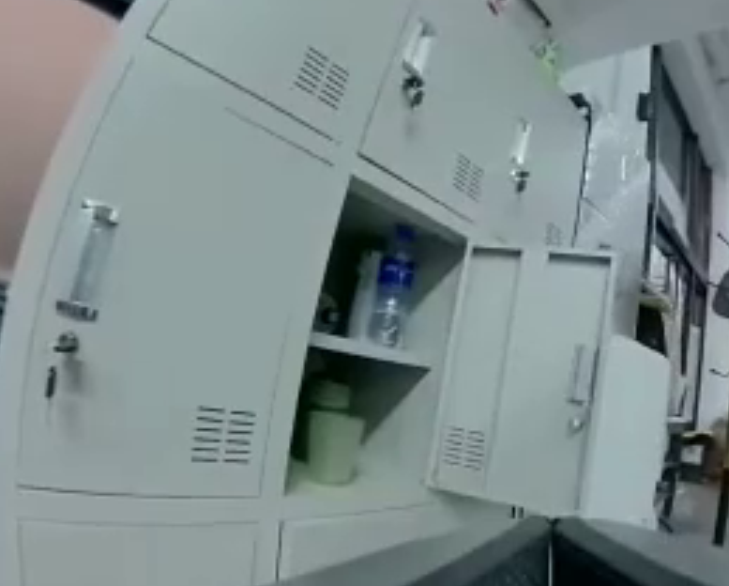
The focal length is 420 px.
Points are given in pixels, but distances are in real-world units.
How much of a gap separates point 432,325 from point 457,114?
37.0 centimetres

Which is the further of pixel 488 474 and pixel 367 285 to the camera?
pixel 367 285

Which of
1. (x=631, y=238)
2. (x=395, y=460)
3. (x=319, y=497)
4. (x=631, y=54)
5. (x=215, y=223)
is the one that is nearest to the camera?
(x=215, y=223)

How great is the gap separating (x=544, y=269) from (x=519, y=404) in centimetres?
22.2

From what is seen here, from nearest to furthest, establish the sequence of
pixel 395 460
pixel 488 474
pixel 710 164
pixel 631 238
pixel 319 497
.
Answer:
pixel 319 497 → pixel 488 474 → pixel 395 460 → pixel 631 238 → pixel 710 164

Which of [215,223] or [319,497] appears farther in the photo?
[319,497]

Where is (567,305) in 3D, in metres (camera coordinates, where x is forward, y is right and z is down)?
(0.601, 0.306, 0.018)

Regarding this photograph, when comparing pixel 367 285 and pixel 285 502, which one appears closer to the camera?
pixel 285 502

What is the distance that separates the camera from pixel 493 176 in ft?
2.43

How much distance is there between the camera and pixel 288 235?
532 millimetres

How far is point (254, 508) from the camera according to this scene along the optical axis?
0.50m

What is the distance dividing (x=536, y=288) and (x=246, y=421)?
452 mm

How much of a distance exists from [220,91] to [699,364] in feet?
16.32

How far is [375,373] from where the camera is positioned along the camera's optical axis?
85.2 cm

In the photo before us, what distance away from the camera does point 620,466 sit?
0.79 m

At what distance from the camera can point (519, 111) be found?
31.03 inches

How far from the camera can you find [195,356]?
472 millimetres

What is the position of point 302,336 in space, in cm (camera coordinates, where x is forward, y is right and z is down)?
(54.2, -7.6, 5.2)

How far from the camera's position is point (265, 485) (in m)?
0.51

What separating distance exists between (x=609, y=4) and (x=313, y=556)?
2.12 meters

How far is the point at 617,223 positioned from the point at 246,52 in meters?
1.01

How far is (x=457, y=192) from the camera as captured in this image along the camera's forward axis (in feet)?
2.27

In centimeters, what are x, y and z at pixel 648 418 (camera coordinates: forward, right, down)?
(90.0, 71.5, 33.5)
